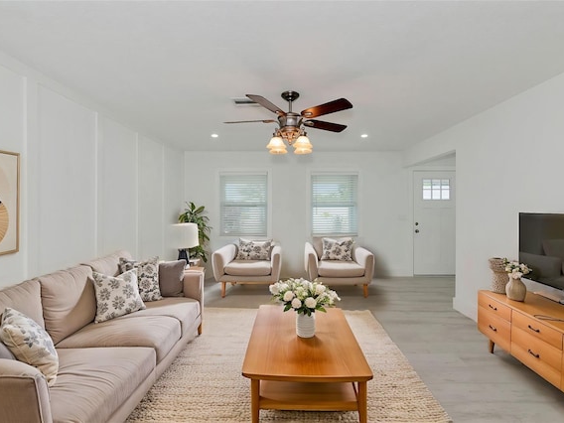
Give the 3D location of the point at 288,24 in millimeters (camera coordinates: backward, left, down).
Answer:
(-1783, -38, -1072)

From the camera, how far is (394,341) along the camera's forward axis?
10.4 ft

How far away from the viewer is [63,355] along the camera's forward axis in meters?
2.04

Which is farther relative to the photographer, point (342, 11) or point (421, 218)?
point (421, 218)

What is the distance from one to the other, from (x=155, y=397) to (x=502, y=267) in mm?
3116

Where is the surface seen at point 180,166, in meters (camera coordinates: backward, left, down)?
(-5.92, 1.92, -0.85)

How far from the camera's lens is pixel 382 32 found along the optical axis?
1.85 m

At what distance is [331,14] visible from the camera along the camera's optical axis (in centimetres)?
169

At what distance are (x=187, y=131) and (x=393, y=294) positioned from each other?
3963 mm

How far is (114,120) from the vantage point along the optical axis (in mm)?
3685

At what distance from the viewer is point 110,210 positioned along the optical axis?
142 inches

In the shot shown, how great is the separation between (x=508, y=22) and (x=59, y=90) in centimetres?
339

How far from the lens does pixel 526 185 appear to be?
9.48 ft

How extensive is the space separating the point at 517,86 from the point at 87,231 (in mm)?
4290

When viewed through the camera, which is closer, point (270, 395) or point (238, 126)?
point (270, 395)

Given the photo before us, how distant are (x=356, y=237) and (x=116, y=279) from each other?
4422mm

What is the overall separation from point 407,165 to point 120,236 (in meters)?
4.84

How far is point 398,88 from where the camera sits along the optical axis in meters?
2.76

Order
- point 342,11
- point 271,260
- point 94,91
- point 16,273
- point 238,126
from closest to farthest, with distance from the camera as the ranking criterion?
point 342,11 → point 16,273 → point 94,91 → point 238,126 → point 271,260

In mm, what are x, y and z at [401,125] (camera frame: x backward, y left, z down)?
(-4044, -1570, -1124)

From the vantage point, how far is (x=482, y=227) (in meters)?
3.55

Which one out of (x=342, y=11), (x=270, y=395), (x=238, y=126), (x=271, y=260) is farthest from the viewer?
(x=271, y=260)

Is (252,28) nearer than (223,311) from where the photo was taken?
Yes
